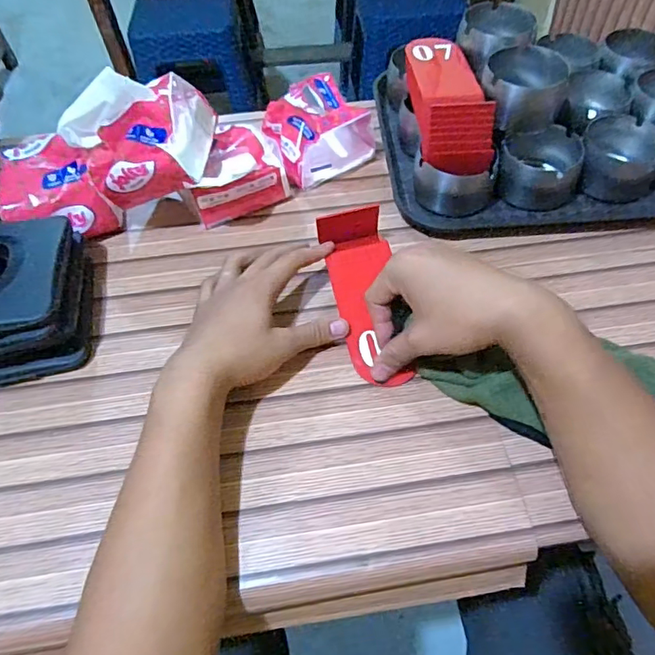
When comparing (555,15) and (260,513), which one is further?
(555,15)

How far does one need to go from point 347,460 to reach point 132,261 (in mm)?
286

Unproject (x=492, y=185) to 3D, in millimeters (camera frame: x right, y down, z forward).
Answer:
(164, -142, 497)

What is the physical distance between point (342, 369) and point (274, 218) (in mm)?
197

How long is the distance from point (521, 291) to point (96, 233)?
0.414 m

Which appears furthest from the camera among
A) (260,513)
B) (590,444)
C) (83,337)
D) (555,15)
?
(555,15)

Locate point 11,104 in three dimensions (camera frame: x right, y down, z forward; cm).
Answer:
(-136.7, -96.3, 222.0)

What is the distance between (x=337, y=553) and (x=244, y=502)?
0.074m

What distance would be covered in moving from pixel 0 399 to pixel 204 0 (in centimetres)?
137.9

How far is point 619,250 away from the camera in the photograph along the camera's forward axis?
0.482 meters

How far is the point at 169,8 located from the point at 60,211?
1.212m

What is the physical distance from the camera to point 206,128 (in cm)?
48.5

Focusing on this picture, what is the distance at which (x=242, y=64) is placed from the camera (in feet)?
4.944

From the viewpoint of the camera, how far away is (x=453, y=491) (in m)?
0.358

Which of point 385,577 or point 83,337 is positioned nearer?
point 385,577

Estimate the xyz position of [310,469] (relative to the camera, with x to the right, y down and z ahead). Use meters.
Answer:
(-0.013, 0.105, 0.375)

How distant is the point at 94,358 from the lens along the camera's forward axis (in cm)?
43.7

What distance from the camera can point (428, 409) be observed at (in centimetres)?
39.7

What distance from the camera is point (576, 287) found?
1.511 ft

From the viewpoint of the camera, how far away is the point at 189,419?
1.102 ft

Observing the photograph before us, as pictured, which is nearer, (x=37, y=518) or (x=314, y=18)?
(x=37, y=518)

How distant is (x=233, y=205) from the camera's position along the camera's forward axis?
0.508 meters

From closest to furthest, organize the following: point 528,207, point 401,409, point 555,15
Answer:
point 401,409 < point 528,207 < point 555,15
